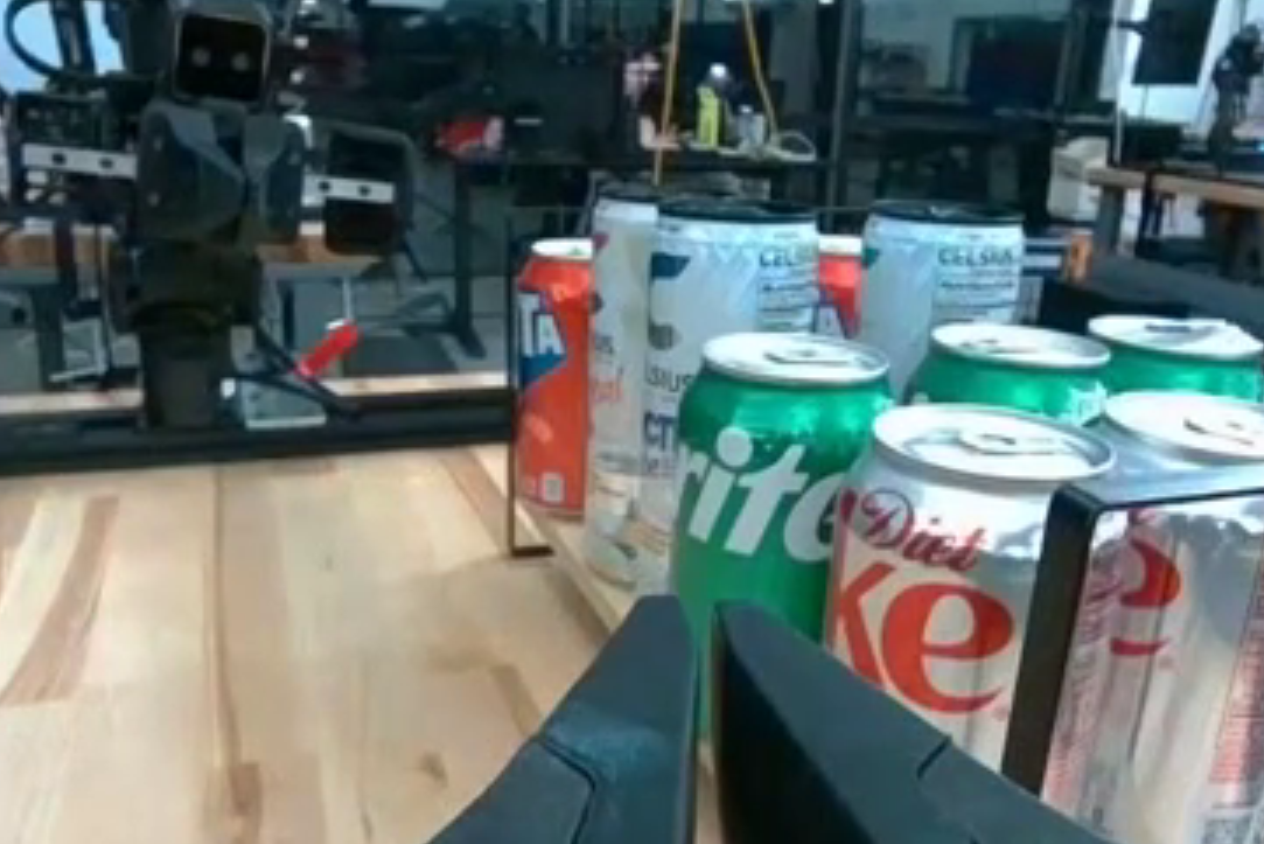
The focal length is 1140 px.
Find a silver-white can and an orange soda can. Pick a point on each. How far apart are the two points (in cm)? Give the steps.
Silver-white can: pixel (947, 250), depth ~ 38.2 cm
Orange soda can: pixel (558, 274), depth ~ 49.6 cm
Offset across the image ~ 13.6 cm
Depth offset = 49.6 - 38.2 = 11.4 cm
Total distance = sqrt(offset across the image**2 + depth offset**2) = sqrt(13.6**2 + 11.4**2) = 17.7 cm
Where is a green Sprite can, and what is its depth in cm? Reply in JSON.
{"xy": [782, 404], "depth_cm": 30.4}
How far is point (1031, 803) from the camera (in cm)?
6.7
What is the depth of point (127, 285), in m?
0.669
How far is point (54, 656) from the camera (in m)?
0.463
